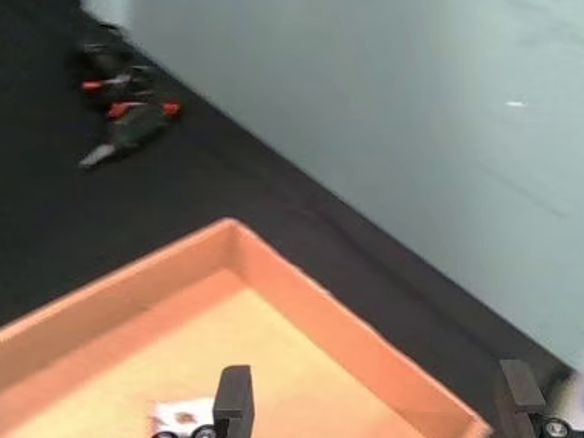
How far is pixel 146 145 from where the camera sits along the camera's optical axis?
510 millimetres

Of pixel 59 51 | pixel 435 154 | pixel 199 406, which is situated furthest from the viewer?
pixel 435 154

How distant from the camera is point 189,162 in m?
0.505

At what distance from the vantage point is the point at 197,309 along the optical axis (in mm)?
390

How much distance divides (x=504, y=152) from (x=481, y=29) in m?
0.144

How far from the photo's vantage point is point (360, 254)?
0.468 meters

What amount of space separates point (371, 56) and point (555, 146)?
10.24 inches

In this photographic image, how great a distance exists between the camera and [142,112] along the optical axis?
19.78 inches

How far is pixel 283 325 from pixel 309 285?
0.124 ft

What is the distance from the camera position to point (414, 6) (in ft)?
2.296

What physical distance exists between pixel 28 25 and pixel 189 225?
323 millimetres

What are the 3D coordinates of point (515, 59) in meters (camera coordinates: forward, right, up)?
(0.639, 0.245, 0.175)

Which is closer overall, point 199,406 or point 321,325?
point 199,406

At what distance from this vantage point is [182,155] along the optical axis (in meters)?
0.511

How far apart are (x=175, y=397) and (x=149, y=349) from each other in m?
0.034

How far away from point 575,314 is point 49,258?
1.918 ft

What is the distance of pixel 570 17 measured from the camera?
584mm

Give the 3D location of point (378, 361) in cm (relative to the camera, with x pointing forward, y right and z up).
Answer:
(36.2, 5.2, -8.4)

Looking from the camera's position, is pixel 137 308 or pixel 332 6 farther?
pixel 332 6

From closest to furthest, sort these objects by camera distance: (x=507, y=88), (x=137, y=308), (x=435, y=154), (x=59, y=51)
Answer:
(x=137, y=308) < (x=59, y=51) < (x=507, y=88) < (x=435, y=154)

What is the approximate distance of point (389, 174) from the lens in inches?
32.24

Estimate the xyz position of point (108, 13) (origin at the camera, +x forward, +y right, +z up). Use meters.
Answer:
(1.082, -0.329, 0.370)

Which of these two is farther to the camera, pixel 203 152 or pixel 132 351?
pixel 203 152
